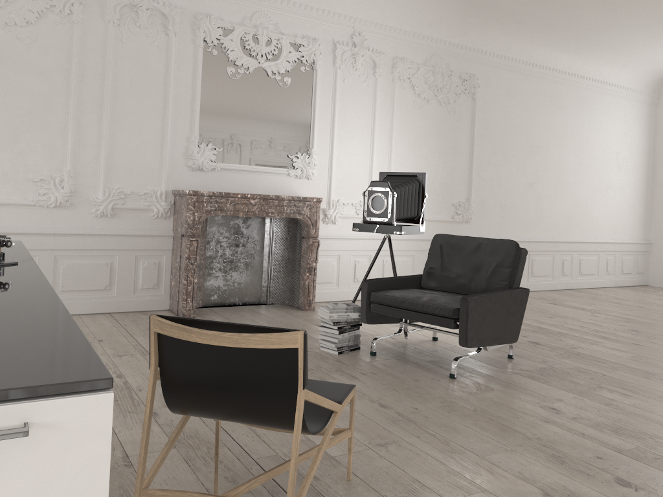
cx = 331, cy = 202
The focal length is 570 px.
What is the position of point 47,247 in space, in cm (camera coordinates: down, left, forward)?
(41, 262, 529)

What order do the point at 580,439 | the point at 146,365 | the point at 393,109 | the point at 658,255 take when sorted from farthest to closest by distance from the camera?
1. the point at 658,255
2. the point at 393,109
3. the point at 146,365
4. the point at 580,439

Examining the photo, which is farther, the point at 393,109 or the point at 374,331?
the point at 393,109

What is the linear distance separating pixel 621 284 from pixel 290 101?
6.95m

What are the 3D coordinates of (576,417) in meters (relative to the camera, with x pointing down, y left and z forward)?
(1.26, -1.43, 3.35)

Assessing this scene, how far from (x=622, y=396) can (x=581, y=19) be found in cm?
556

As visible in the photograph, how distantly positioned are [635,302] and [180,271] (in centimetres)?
638

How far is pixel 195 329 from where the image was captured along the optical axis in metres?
1.84

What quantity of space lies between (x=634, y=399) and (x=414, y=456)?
1.89 m

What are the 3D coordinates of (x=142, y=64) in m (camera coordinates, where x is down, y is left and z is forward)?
(-1.38, 1.88, 5.71)

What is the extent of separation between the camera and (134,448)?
2.64 metres

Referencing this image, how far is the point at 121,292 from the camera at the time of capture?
5.65 m

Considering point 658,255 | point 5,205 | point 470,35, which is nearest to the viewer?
point 5,205

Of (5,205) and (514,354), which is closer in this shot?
(514,354)

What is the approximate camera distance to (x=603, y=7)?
7173mm

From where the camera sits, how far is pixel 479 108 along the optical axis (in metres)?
8.12

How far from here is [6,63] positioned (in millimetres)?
5100

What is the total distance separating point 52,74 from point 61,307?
4.58m

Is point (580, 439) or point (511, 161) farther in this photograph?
point (511, 161)

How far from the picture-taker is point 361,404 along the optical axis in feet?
11.1

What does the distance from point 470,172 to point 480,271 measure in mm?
3606

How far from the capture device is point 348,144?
275 inches

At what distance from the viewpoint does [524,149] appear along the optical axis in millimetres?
8622
